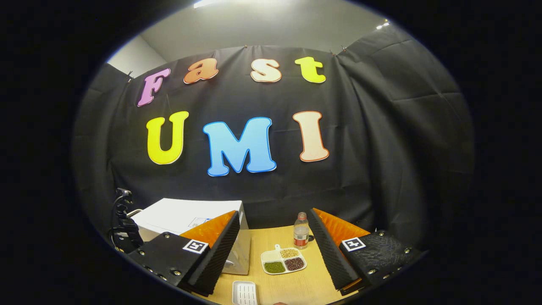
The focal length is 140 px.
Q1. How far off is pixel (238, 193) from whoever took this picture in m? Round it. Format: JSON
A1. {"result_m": 0.63}

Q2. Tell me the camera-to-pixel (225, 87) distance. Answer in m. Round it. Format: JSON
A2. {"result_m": 0.62}

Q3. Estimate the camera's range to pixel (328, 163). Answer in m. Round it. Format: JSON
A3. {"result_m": 0.68}

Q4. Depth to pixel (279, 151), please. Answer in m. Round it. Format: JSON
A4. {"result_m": 0.66}

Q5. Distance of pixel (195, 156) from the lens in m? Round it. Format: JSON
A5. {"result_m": 0.60}

